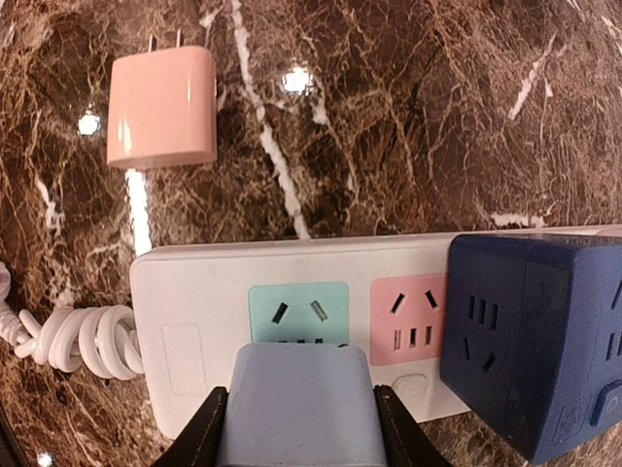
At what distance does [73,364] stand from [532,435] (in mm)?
165

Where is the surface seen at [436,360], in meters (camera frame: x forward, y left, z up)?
(0.114, -0.052, -0.048)

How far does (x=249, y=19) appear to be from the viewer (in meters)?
0.131

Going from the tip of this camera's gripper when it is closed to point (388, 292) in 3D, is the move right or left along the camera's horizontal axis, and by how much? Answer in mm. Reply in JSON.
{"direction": "right", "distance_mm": 30}

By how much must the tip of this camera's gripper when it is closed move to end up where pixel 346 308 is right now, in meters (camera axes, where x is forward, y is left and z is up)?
(0.017, -0.015, 0.027)

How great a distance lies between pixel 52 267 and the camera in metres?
0.132

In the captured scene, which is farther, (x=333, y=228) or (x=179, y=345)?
(x=333, y=228)

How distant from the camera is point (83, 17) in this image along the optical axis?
0.405 ft

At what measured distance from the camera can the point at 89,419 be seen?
0.453 ft

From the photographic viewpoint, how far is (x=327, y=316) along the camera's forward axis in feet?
0.363

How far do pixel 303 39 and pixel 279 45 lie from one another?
0.038 ft

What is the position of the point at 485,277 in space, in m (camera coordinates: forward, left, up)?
(0.090, -0.056, -0.013)

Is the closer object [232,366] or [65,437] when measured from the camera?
[232,366]

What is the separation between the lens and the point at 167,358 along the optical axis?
10.9 cm

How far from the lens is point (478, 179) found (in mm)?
144

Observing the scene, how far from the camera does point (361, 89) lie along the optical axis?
0.451 feet

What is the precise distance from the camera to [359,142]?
13.9 centimetres

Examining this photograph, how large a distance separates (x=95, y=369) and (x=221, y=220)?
0.082m

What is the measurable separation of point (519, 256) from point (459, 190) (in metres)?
0.076

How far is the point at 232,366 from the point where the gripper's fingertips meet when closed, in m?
0.030

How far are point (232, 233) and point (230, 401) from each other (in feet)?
0.244

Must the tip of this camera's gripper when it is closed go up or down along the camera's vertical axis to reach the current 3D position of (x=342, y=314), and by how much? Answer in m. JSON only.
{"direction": "up", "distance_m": 0.025}

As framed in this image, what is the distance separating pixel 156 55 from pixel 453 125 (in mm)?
132

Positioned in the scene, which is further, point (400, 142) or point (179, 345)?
point (400, 142)

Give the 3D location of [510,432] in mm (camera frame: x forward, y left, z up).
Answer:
(67, -57, -54)
